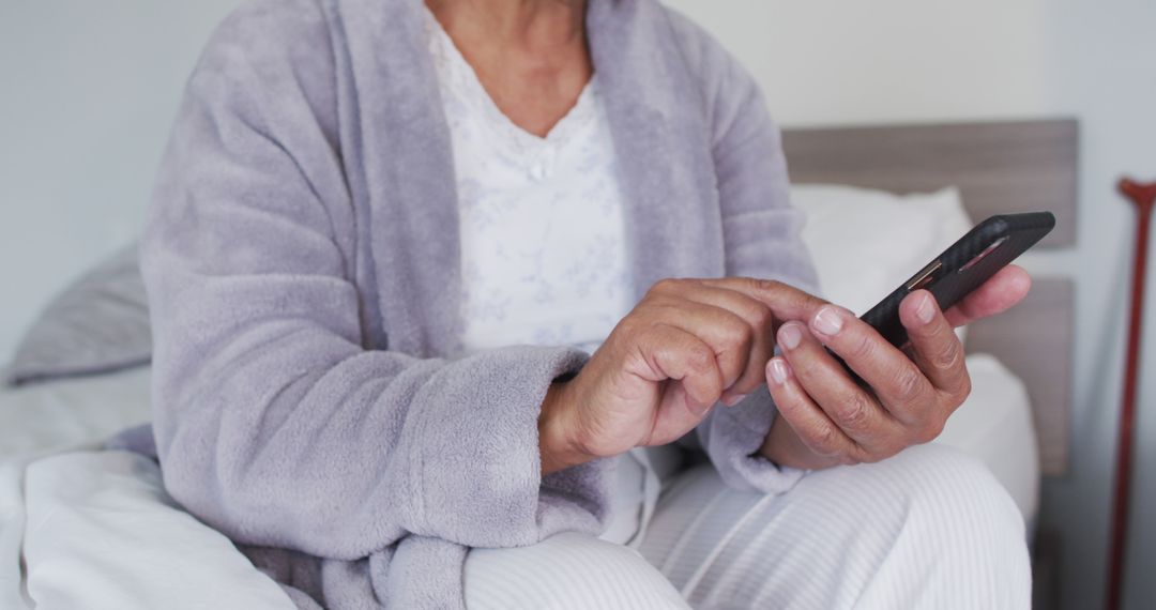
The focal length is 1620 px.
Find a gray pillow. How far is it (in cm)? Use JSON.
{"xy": [89, 325], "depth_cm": 207.9}
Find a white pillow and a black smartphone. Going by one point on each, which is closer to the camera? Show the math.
White pillow: pixel (875, 238), depth ≈ 184.6 cm
Black smartphone: pixel (962, 267), depth ≈ 107.8 cm
Comparison: 107.8 < 184.6
Closer to the camera: black smartphone
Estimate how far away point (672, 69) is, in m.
1.469
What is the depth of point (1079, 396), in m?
1.979
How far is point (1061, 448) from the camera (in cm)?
194.4
